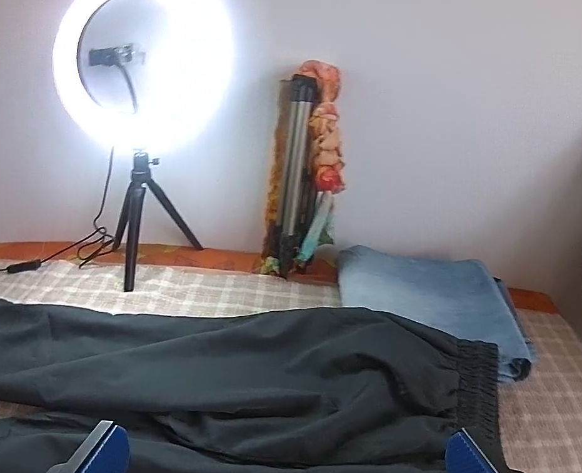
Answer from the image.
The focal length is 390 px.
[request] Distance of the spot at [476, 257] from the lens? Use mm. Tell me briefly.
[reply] The estimated depth of the spot at [476, 257] from the camera is 589 millimeters.
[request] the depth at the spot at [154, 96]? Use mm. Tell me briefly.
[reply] In camera coordinates, the spot at [154, 96] has a depth of 489 millimeters.
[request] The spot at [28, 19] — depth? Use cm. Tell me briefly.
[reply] The camera is separated from the spot at [28, 19] by 47.1 centimeters.
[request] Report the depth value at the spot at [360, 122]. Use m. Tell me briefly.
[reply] Seen from the camera, the spot at [360, 122] lies at a depth of 0.524 meters.
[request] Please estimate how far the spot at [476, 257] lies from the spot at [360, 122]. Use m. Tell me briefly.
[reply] The estimated distance from the spot at [360, 122] to the spot at [476, 257] is 0.291 meters.
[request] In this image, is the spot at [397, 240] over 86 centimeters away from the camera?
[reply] no
